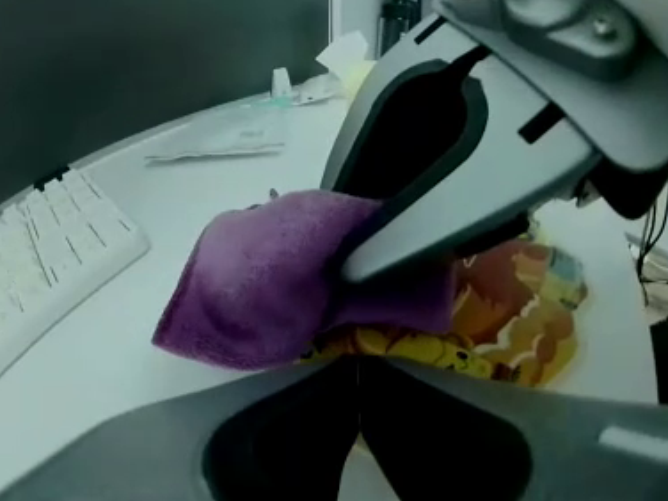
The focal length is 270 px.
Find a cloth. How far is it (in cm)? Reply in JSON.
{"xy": [254, 285], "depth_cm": 9.3}
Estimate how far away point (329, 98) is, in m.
0.497
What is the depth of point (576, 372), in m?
0.107
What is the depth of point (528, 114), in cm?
6.5
